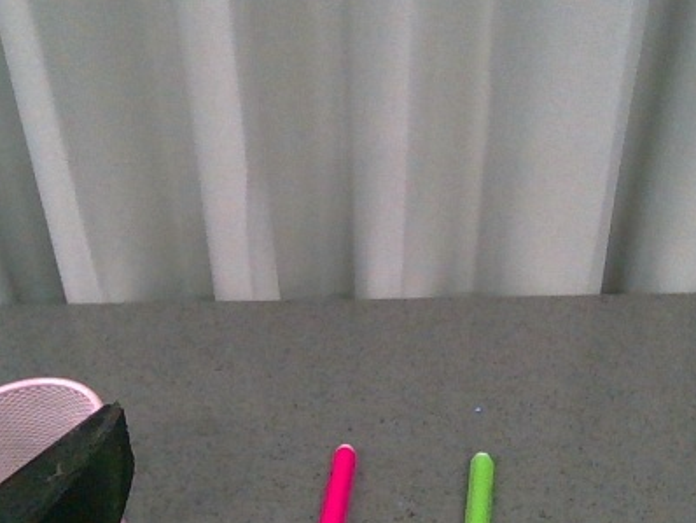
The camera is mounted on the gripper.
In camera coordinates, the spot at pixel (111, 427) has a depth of 9.3cm.
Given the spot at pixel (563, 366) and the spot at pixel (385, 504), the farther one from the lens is the spot at pixel (563, 366).
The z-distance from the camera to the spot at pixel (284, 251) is 67.6cm.
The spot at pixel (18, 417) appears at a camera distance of 40.9cm.
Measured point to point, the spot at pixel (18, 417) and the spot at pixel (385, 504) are 23.4cm apart.
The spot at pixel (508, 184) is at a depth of 65.3cm.
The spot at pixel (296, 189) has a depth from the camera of 66.0cm.
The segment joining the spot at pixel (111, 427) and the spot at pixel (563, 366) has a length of 53.5cm.
